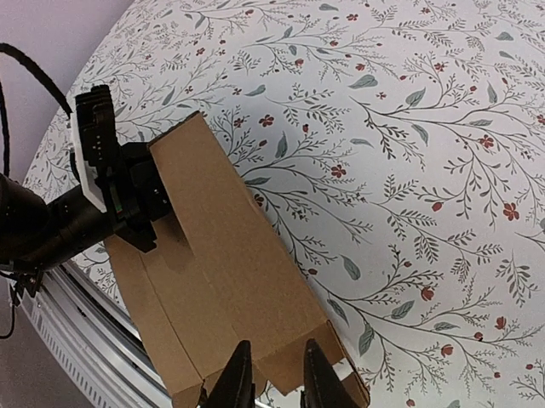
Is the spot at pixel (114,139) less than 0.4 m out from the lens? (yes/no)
yes

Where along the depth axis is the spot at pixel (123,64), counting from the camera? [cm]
48.1 cm, roughly.

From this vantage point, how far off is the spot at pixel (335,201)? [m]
The spot at pixel (335,201) sits about 0.272 m away.

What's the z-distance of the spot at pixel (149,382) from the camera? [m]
0.273 m.

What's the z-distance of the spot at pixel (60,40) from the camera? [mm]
That's 501 mm.

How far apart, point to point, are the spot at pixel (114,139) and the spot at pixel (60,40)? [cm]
They're about 64.5 cm apart.

